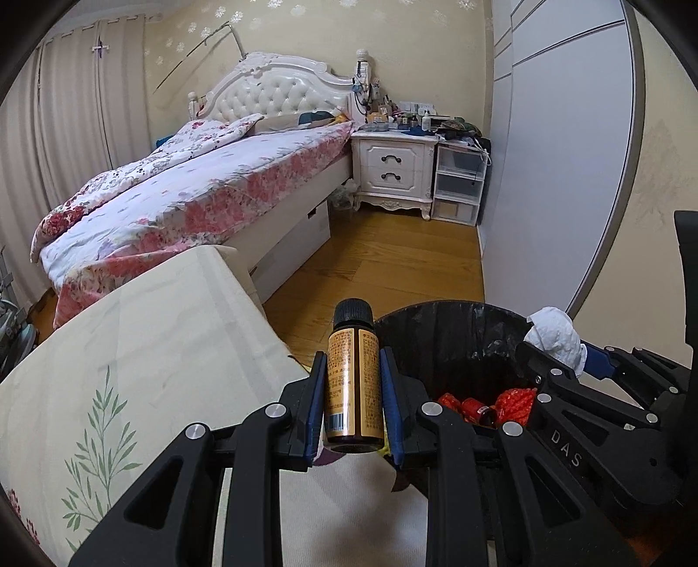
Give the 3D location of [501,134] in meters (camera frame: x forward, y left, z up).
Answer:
(1.054, -0.770, 0.822)

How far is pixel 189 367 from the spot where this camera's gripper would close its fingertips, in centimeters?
13.6

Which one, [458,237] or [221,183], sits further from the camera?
[458,237]

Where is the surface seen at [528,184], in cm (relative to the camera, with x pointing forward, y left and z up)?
(66.2, -55.8, 34.4)

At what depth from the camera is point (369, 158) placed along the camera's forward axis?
1.536 meters

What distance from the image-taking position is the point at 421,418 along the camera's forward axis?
0.235 feet

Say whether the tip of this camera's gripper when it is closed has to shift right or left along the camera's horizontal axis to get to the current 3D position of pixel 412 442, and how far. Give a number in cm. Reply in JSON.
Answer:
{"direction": "right", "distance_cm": 1.7}

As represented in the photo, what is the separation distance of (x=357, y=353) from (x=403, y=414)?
36mm

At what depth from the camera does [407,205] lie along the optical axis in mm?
1676

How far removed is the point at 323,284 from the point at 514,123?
1131mm

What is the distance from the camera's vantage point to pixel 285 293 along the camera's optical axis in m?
1.203

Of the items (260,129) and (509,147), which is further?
(260,129)

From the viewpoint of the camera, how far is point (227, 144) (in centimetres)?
143.2

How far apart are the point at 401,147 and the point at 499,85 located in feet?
2.467

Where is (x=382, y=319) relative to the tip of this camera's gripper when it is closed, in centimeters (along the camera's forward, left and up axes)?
(17.5, -3.4, 0.5)

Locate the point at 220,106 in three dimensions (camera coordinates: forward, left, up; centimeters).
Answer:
(183.7, 124.0, 175.6)

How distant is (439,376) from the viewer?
30.4 centimetres

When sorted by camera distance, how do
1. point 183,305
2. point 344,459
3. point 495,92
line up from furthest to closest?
point 495,92
point 183,305
point 344,459

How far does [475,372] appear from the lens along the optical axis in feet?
0.963

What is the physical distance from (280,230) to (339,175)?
66.3cm

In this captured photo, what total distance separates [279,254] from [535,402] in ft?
3.787

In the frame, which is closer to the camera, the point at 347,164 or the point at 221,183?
the point at 221,183

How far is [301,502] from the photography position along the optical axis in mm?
108

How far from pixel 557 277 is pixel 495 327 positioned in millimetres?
299

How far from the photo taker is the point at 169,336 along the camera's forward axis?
7.84 inches

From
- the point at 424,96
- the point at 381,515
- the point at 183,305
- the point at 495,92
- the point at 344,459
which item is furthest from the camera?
the point at 424,96

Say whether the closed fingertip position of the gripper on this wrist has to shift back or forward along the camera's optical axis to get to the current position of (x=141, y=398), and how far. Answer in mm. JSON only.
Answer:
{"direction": "forward", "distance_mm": 19}
